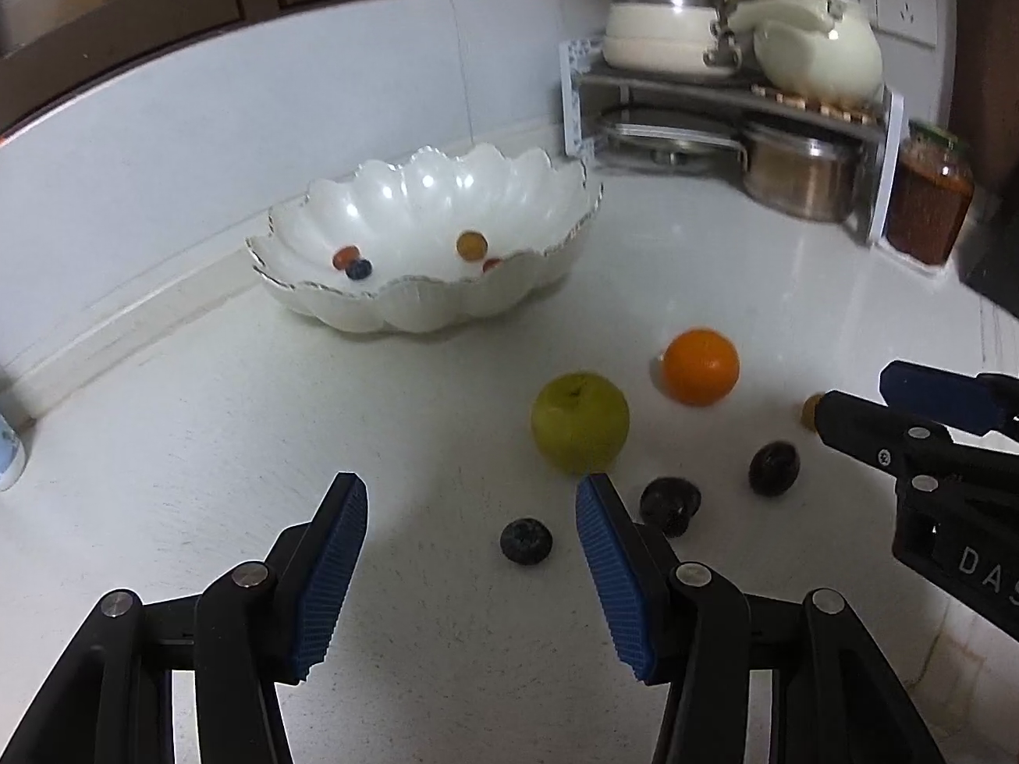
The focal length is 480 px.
Were the photo printed and hung upside down on a wall, which of the dark blueberry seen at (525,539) or the green apple would be seen nearer the ceiling? Format: JSON
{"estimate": "the dark blueberry"}
If the green apple were moved slightly leftward in the frame, would it get farther from the dark blue berry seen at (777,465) in the image? Format: JSON
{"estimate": "yes"}
Scanning the image left to right, which of the dark blue berry or the dark blueberry would the arm reach last? Format: JSON
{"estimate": "the dark blue berry"}
